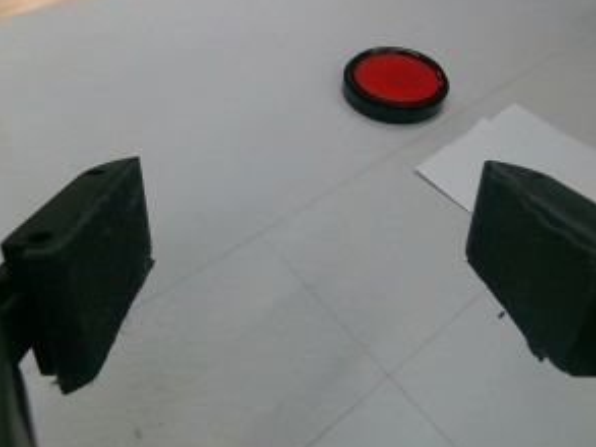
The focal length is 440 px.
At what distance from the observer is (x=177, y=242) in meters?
0.218

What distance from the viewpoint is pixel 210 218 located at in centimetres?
22.9

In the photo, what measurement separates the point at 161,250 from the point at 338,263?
87 millimetres

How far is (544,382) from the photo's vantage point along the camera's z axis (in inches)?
7.33

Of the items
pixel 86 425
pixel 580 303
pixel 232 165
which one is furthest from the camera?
pixel 232 165

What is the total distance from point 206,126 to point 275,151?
48 mm

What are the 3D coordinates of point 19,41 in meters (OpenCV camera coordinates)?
(-0.209, -0.137, 0.322)

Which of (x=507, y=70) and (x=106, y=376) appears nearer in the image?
(x=106, y=376)

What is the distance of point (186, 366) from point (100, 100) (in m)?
0.192

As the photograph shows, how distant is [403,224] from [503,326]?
0.067 meters

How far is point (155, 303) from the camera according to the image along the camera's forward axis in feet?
0.647

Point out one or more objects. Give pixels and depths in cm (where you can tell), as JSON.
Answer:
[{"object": "paper", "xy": [552, 167]}, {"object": "disc", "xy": [397, 82], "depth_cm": 29.1}]

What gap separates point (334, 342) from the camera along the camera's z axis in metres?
0.191

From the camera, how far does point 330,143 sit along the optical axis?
0.269 metres

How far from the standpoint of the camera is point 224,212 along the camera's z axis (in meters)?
0.232

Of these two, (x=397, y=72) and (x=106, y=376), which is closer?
(x=106, y=376)

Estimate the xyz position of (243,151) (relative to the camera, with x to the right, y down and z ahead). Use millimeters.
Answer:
(-33, -43, 261)

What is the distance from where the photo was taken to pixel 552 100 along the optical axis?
306 millimetres
